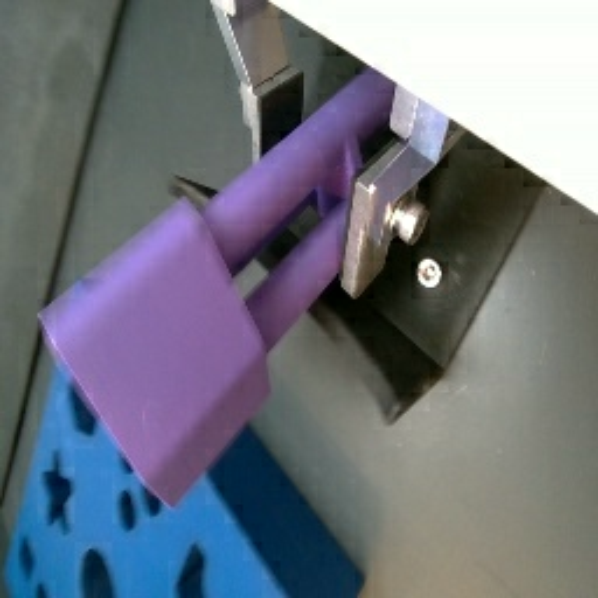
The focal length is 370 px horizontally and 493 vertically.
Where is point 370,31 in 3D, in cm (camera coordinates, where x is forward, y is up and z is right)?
(7.7, 4.3, 1.7)

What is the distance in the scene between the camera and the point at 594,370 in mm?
141

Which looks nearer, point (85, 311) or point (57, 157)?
point (85, 311)

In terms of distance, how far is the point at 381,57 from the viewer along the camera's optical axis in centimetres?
7.8

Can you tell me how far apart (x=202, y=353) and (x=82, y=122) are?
30.6cm

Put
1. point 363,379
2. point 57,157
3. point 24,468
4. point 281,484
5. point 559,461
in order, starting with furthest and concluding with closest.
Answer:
point 24,468, point 57,157, point 281,484, point 559,461, point 363,379

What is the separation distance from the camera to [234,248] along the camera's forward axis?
0.373 feet

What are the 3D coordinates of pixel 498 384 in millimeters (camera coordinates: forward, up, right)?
(159, -27, 90)

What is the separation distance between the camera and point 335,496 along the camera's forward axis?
0.201 meters

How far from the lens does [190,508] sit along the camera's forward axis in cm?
19.1

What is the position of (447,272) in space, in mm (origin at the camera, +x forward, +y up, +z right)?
(164, 10, 70)

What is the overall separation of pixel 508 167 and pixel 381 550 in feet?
0.489

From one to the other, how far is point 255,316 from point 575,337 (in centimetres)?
12.7

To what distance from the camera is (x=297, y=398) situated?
214 mm

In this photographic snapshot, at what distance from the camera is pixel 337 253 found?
5.29 inches

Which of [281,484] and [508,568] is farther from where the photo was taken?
[281,484]

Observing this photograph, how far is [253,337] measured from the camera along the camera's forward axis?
0.109 m

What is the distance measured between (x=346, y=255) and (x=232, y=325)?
4.7cm

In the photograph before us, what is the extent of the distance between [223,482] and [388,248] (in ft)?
0.402

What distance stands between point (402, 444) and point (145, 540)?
152 millimetres

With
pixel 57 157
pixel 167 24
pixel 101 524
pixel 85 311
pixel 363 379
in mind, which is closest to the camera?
pixel 85 311

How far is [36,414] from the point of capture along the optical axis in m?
0.392

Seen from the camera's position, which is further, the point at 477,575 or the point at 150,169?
the point at 150,169
